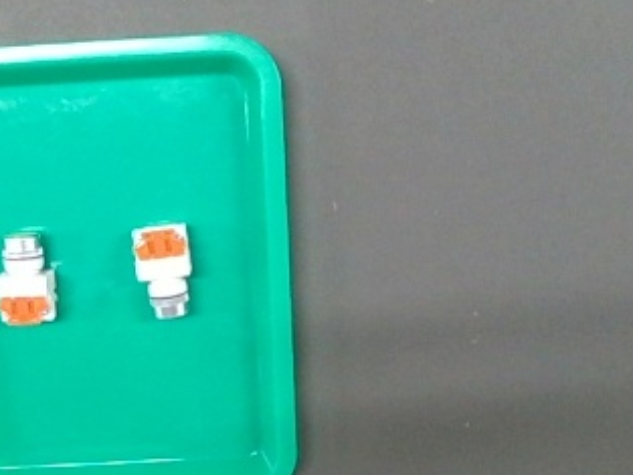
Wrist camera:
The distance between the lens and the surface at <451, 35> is 56.4 cm.
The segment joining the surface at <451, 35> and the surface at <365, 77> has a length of 6.5 cm.
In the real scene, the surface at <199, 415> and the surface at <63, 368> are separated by 10.8 cm, point to point.
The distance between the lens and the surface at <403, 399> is 59.6 cm.
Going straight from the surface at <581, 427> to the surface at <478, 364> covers 9.8 cm.
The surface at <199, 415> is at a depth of 57.9 cm.
